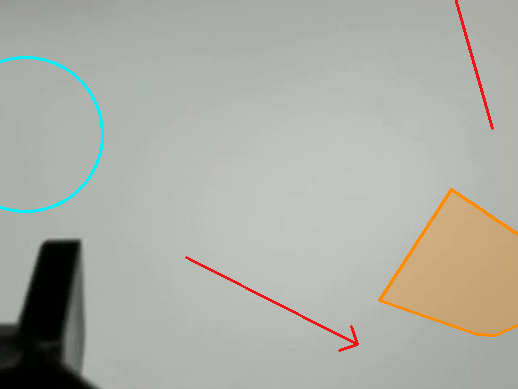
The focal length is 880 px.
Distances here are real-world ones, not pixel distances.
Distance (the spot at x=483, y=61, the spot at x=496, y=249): 0.146 m
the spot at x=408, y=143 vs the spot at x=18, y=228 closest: the spot at x=18, y=228
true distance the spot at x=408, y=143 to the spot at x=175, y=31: 0.150 m
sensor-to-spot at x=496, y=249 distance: 0.481 m
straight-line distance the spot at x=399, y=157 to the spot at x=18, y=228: 0.216 m
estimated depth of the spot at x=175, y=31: 0.518 m
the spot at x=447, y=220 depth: 0.484 m
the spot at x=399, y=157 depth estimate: 0.502 m
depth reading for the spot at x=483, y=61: 0.571 m
